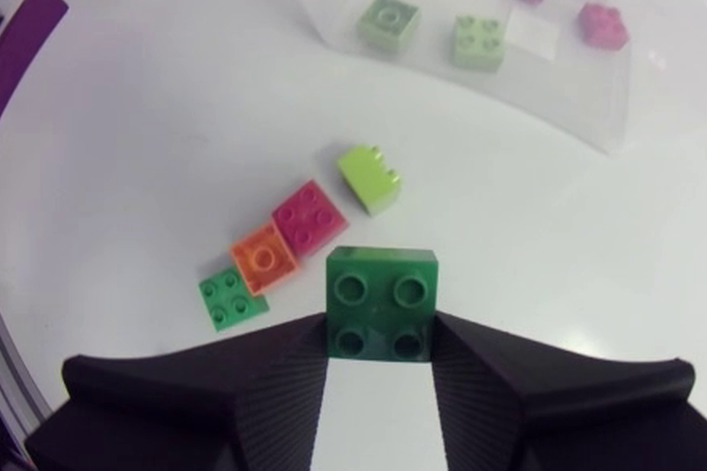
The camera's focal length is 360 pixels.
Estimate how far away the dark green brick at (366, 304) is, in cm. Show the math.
Actual span: about 2.9 cm
Edge pixels: (327, 304), (435, 304)
Apparent span = 435 - 327 = 108 px
Distance from the camera = focal length * actual span / apparent span = 360 * 2.9 / 108 = 9.7 cm
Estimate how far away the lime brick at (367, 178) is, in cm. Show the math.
Actual span: about 2.3 cm
Edge pixels: (350, 191), (386, 164)
Apparent span = sqrt((386 - 350)^2 + (191 - 164)^2) = 45 px
Distance from the camera = focal length * actual span / apparent span = 360 * 2.3 / 45 = 18.4 cm
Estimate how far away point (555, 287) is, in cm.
20.5
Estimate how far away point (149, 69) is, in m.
0.239
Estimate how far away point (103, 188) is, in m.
0.228
